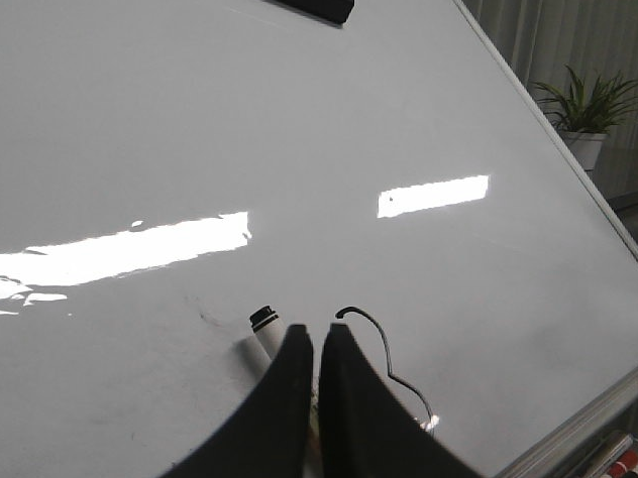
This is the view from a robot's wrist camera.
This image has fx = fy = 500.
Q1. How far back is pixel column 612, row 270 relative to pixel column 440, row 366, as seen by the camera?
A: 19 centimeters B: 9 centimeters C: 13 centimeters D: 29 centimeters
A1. A

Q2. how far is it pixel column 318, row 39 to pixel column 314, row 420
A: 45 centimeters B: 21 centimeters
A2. A

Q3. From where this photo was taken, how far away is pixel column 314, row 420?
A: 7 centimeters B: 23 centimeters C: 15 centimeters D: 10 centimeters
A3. D

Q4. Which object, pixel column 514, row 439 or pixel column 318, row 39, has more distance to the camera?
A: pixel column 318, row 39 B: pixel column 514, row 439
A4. A

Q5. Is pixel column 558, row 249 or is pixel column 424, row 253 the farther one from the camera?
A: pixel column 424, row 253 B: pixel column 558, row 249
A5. B

